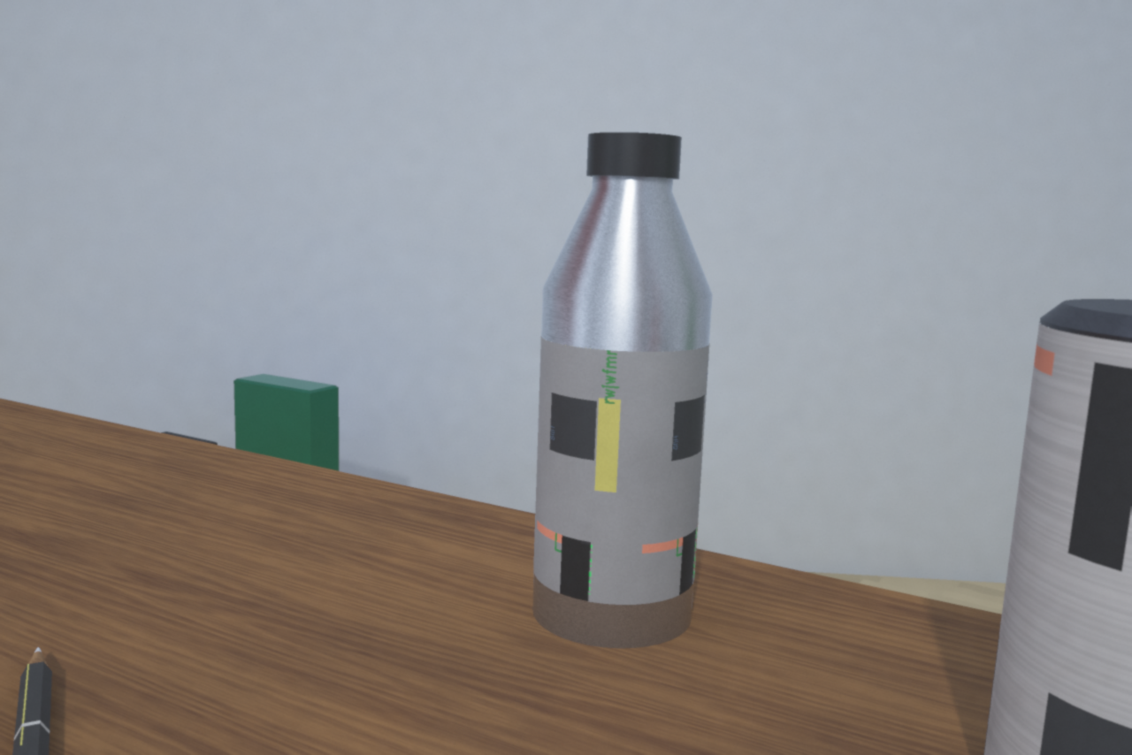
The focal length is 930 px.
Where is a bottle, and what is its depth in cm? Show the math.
Position in the image: (622, 407)
Edge pixels: (606, 647), (637, 133)
Size in the image = sqrt((637 - 606)^2 + (647 - 133)^2) = 515 px
Real size: about 16.3 cm
Distance from the camera = focal length * real size / size in the image = 930 * 16.3 / 515 = 29.4 cm
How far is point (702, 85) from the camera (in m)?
2.650
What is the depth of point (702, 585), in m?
0.354
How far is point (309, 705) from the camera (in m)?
0.260
